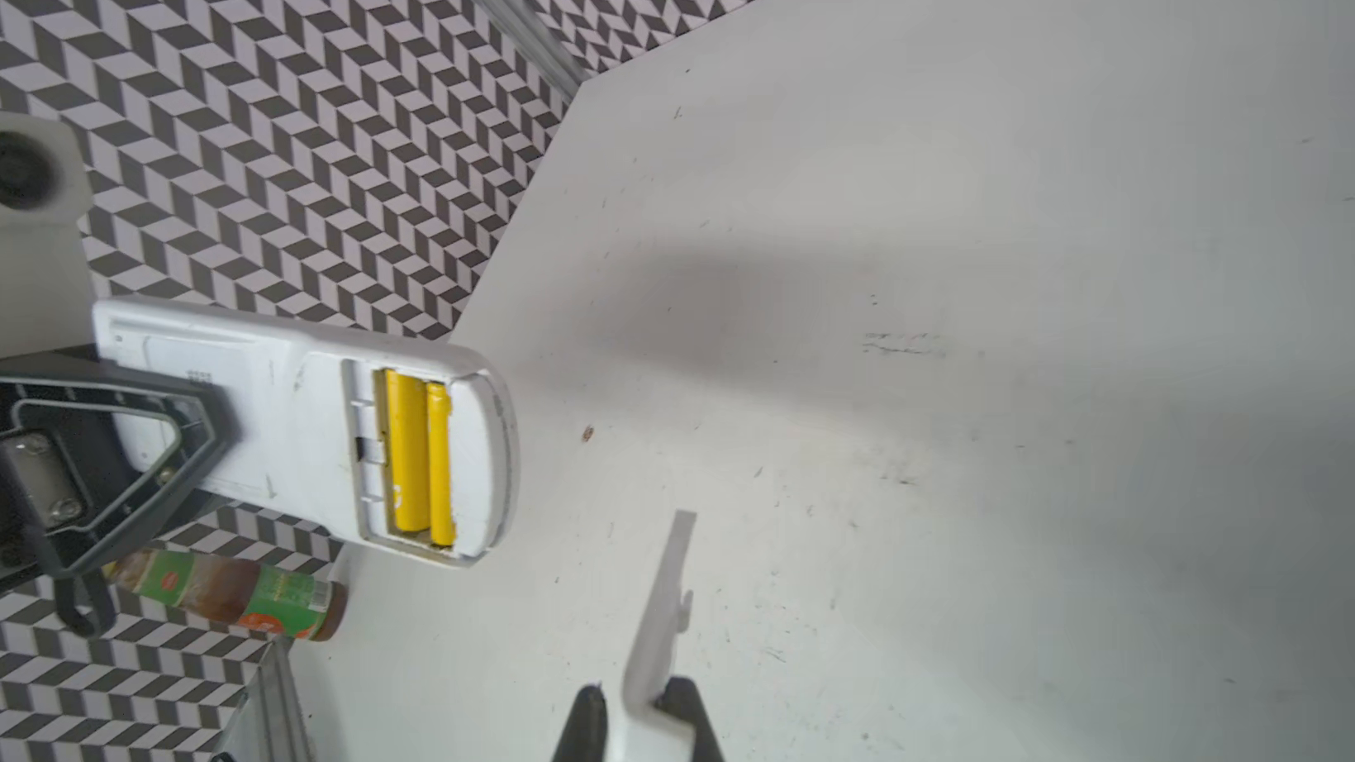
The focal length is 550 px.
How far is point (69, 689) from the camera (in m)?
0.56
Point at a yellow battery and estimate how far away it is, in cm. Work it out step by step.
Position in the image: (443, 532)
Edges: (437, 382), (443, 545)
Size in the image = √((443 − 437)² + (545 − 382)²) = 163 px
Real size ≈ 4.1 cm
Distance = focal length × real size / size in the image = 550 × 4.1 / 163 = 13.8 cm
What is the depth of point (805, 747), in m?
0.21
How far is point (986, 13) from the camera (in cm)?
29.5
